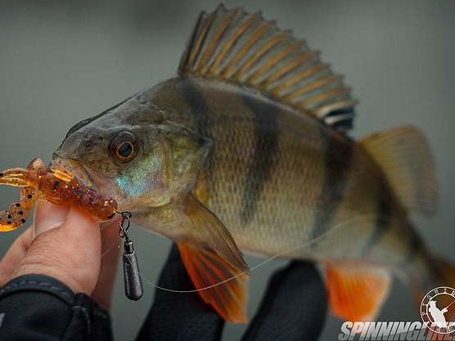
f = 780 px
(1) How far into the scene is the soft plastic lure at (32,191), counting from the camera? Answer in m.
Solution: 0.252 m
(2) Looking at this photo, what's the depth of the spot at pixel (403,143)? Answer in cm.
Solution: 37.2 cm
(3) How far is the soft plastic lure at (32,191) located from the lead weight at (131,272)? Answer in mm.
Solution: 42 mm
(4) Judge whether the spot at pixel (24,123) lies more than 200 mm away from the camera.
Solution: yes
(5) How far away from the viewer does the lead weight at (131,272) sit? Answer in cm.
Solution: 26.1 cm
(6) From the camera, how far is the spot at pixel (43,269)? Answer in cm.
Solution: 24.3 cm
